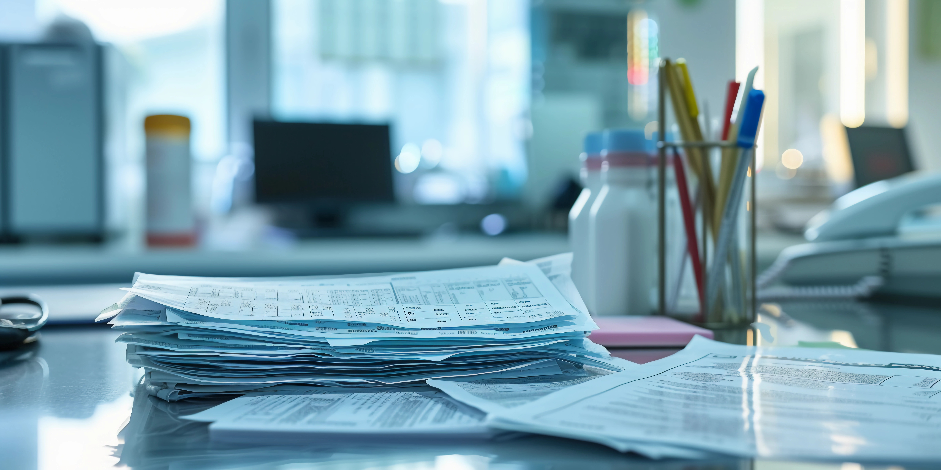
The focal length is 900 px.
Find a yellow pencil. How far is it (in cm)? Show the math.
Pixel: (691, 133)
Opposite edges: (677, 59), (717, 234)
Apparent size = sqrt((717 - 677)**2 + (234 - 59)**2) = 180 px
True size ~ 11.8 cm
Depth = focal length * true size / apparent size = 900 * 11.8 / 180 = 59.0 cm
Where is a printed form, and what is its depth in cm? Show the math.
Pixel: (373, 298)
Opposite edges: (132, 290), (580, 313)
Apparent size = sqrt((580 - 132)**2 + (313 - 290)**2) = 449 px
True size ~ 23.6 cm
Depth = focal length * true size / apparent size = 900 * 23.6 / 449 = 47.3 cm
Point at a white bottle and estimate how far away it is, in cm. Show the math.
Pixel: (622, 226)
Opposite edges: (620, 313), (628, 129)
Apparent size = sqrt((628 - 620)**2 + (313 - 129)**2) = 184 px
True size ~ 12.5 cm
Depth = focal length * true size / apparent size = 900 * 12.5 / 184 = 61.1 cm
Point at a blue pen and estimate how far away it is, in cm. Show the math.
Pixel: (734, 194)
Opposite edges: (708, 309), (756, 89)
Apparent size = sqrt((756 - 708)**2 + (309 - 89)**2) = 225 px
True size ~ 14.2 cm
Depth = focal length * true size / apparent size = 900 * 14.2 / 225 = 56.8 cm
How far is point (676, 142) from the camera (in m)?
0.595
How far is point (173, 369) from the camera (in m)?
0.415
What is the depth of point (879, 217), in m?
0.793
